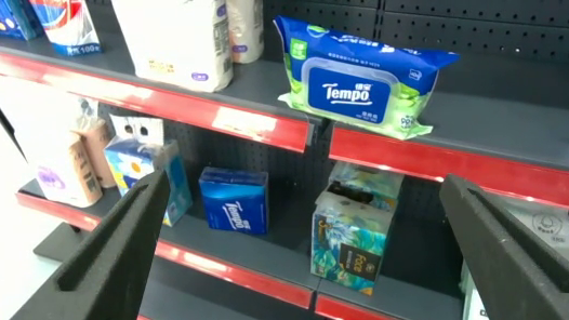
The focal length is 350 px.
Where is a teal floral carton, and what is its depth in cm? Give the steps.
Location: (356, 234)
Endpoints: (313, 228), (385, 247)
Span in pixels = √((385 - 313)² + (247 - 228)²) = 74 px
Actual span ≈ 13.4 cm
Depth = focal length · actual span / span in pixels = 350 · 13.4 / 74 = 63.4 cm
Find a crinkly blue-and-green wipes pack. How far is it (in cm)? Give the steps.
Location: (361, 75)
Endpoints: (348, 123), (366, 39)
Span in pixels = √((366 - 348)² + (123 - 39)²) = 86 px
Actual span ≈ 9.9 cm
Depth = focal length · actual span / span in pixels = 350 · 9.9 / 86 = 40.3 cm
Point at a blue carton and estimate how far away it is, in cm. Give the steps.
Location: (235, 200)
Endpoints: (202, 200), (266, 200)
Span in pixels = 266 - 202 = 64 px
Actual span ≈ 15.1 cm
Depth = focal length · actual span / span in pixels = 350 · 15.1 / 64 = 82.6 cm
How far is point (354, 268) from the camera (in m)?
0.69
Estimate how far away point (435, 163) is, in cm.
42.1
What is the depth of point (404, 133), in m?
0.42
